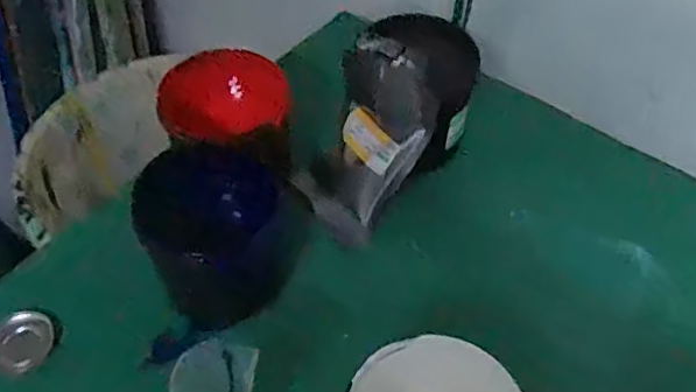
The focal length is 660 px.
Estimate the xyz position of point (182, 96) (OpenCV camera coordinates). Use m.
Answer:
(-0.156, -0.094, 0.618)

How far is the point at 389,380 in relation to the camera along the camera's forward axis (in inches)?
21.62

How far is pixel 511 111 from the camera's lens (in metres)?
0.654

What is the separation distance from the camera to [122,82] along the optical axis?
133.7 centimetres

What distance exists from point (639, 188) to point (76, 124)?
1.019m

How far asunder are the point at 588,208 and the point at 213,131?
37.1cm

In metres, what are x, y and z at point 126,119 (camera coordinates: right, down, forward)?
(-0.457, -0.158, 1.355)

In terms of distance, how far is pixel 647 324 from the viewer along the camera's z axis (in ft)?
2.052

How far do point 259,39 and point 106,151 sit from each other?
44.8 cm

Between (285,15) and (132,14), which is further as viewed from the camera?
(285,15)

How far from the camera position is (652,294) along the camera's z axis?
63.1 cm

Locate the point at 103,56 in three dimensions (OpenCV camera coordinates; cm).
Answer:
(-49.1, -27.9, 131.6)

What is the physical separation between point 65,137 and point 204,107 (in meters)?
0.731

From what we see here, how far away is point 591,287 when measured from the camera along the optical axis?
63.4cm

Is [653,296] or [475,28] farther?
[475,28]

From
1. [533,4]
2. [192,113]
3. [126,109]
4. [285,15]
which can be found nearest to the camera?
[192,113]

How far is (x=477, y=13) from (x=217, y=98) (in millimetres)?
375

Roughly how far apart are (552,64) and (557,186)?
0.779 ft

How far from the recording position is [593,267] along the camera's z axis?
0.638 m

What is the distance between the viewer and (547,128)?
64.9 cm

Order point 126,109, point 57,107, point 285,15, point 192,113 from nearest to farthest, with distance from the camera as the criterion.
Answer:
point 192,113
point 57,107
point 126,109
point 285,15

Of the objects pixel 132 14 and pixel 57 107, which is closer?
pixel 57 107

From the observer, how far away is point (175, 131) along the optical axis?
1.981 ft
